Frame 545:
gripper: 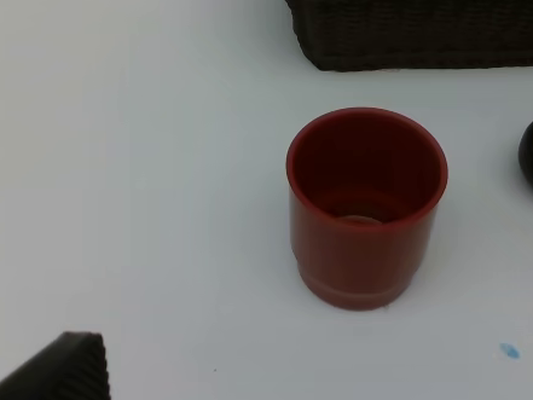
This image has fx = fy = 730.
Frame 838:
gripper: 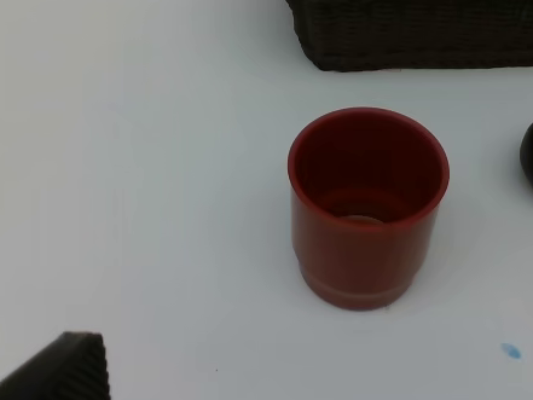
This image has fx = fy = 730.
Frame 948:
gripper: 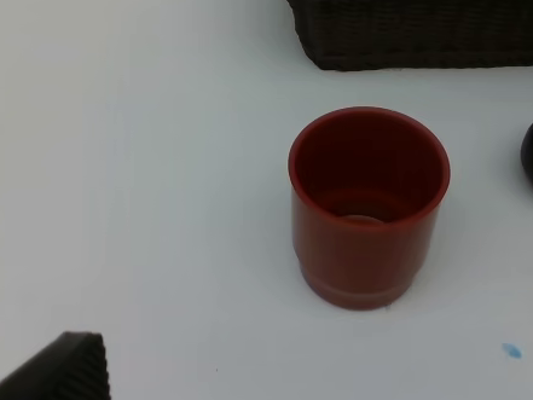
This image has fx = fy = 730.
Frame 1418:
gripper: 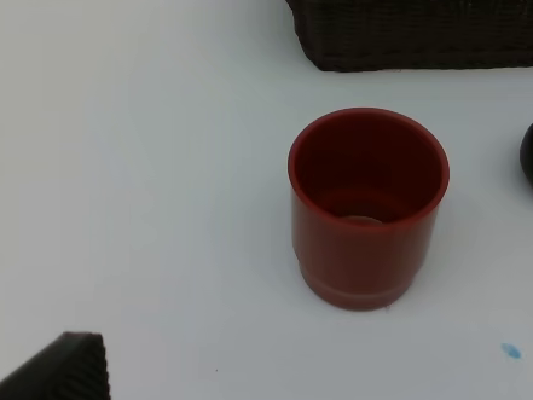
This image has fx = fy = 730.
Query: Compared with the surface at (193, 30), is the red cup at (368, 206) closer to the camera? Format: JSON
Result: {"answer": true}
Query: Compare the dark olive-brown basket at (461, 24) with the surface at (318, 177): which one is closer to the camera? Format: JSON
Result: {"answer": "surface at (318, 177)"}
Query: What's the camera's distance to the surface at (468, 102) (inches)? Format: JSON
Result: {"answer_in": 21.2}
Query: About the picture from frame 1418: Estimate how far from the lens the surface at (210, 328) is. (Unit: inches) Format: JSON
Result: {"answer_in": 16.9}
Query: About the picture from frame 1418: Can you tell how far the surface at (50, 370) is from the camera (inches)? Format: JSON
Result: {"answer_in": 3.8}
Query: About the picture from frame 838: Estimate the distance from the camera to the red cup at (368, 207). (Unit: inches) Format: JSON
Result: {"answer_in": 17.1}
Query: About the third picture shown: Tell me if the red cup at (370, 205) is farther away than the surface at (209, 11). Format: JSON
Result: {"answer": false}
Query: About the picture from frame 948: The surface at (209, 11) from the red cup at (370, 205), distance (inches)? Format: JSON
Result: {"answer_in": 8.9}
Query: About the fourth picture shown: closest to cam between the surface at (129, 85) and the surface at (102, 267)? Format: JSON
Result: {"answer": "surface at (102, 267)"}
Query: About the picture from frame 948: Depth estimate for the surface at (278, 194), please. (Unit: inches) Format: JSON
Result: {"answer_in": 18.0}
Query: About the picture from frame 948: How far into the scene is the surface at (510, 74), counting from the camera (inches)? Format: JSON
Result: {"answer_in": 20.6}
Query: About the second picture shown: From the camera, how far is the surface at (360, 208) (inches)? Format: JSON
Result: {"answer_in": 17.2}
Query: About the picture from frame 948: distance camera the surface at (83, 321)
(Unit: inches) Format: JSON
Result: {"answer_in": 16.2}
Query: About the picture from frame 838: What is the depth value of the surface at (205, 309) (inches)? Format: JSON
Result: {"answer_in": 16.2}
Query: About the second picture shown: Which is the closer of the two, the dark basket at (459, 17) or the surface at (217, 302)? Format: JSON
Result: {"answer": "surface at (217, 302)"}
